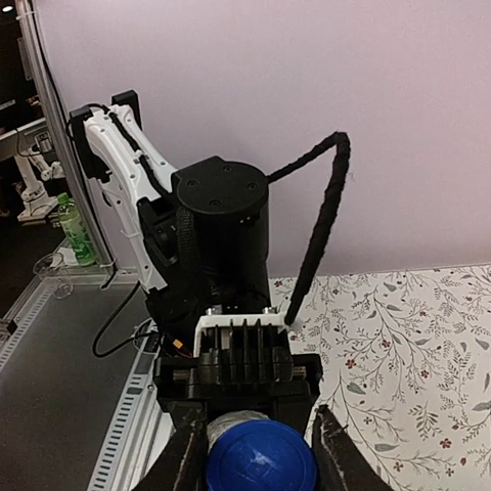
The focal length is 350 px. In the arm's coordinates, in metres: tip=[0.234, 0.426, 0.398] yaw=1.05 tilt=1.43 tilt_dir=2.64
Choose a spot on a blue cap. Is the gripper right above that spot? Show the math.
Blue cap: pixel (260, 454)
Spot straight below the gripper: (259, 422)
Gap right in the picture ≈ 0.001 m
Gap up in the picture ≈ -0.013 m
Picture right, in the arm's axes = (cos(yaw), sin(yaw)) = (cos(1.05), sin(1.05)) = (0.498, 0.867)
Picture up, in the arm's axes = (-sin(yaw), cos(yaw)) = (-0.867, 0.498)
Move = gap right × picture right + gap up × picture up = 0.001 × (0.498, 0.867) + (-0.013) × (-0.867, 0.498) = (0.012, -0.006) m
Goal = tip + move = (0.234, 0.426) + (0.012, -0.006) = (0.246, 0.420) m
Length of the move = √(0.012² + (-0.006)²) = 0.013 m
Lined up (within 0.02 m)? 0.013 < 0.02, so yes
